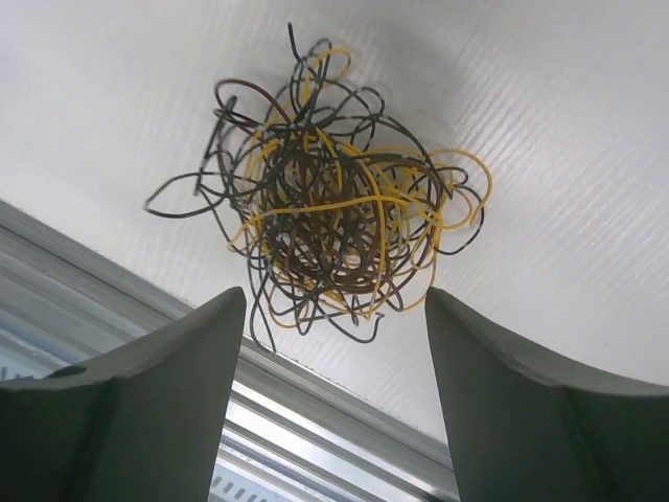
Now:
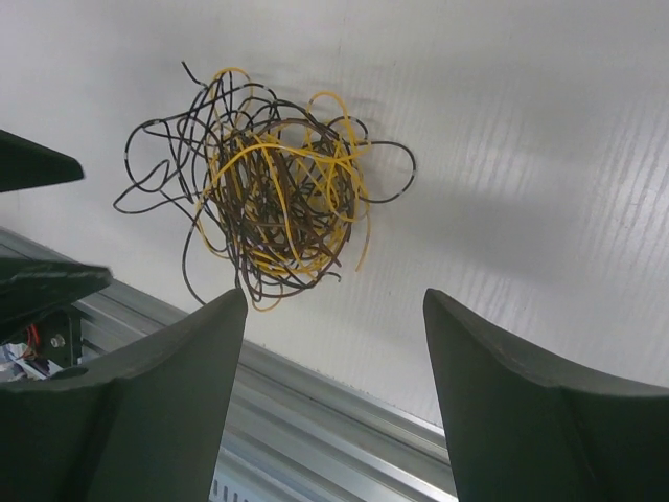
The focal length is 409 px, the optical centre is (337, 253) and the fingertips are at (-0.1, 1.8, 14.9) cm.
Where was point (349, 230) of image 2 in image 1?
[411, 276]
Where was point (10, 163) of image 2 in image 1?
out of view
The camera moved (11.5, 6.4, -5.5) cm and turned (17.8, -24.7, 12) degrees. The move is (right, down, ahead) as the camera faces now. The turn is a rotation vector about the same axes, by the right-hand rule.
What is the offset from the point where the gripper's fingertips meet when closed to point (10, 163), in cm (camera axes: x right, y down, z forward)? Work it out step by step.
In image 1: out of view, so can't triangulate
Depth ≈ 20.9 cm
Right of the camera ≈ -17.0 cm
Down from the camera ≈ -4.7 cm
Offset = (right, down, depth) - fingertips = (-17.0, -4.7, 20.9) - (-0.1, 1.8, 14.9) = (-16.9, -6.5, 6.0) cm
If I closed now, would that point be between the fingertips? no
